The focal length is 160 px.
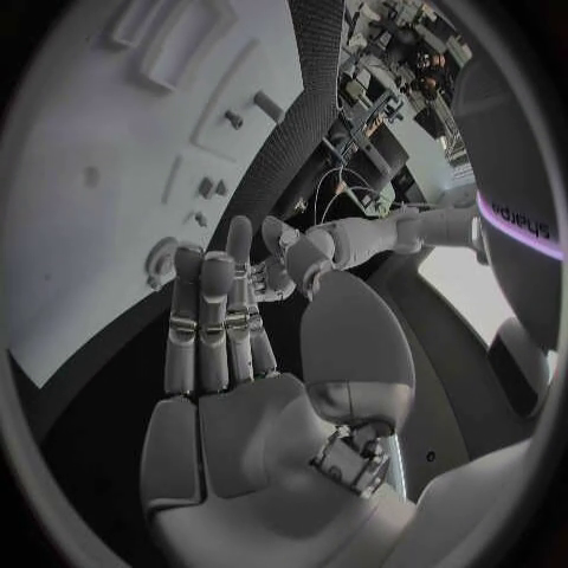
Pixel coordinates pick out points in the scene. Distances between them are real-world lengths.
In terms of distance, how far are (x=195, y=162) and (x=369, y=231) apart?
0.416 metres

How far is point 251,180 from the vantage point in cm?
32.8

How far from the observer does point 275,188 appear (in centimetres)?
52.3

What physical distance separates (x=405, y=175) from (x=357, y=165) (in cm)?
262.4

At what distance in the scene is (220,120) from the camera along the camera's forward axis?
136mm

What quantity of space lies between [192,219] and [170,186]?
85 millimetres

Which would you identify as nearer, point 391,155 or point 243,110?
point 243,110

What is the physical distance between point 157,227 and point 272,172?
0.327 metres

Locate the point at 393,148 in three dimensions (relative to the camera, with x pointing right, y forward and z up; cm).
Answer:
(85.5, 85.6, 81.6)

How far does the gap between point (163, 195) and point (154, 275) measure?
0.358 feet

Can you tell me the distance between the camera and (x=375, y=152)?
85.9cm

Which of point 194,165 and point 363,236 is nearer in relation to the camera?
point 194,165

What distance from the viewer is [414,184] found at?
7.739 ft

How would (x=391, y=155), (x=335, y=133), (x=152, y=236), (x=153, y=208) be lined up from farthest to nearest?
(x=335, y=133) → (x=391, y=155) → (x=152, y=236) → (x=153, y=208)

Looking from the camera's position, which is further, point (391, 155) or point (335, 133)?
point (335, 133)

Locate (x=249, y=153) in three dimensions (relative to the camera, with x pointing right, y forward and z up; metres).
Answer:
(-0.054, 0.239, 0.181)

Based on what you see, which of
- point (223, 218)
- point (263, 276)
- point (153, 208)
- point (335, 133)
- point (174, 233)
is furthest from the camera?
point (335, 133)

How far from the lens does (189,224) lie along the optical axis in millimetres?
232

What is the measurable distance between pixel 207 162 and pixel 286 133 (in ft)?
0.706

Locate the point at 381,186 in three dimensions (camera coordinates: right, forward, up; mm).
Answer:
(767, 976, 588)

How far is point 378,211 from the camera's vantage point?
73.66 inches

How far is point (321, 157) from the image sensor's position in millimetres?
1094

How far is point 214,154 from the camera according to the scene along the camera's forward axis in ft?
0.567
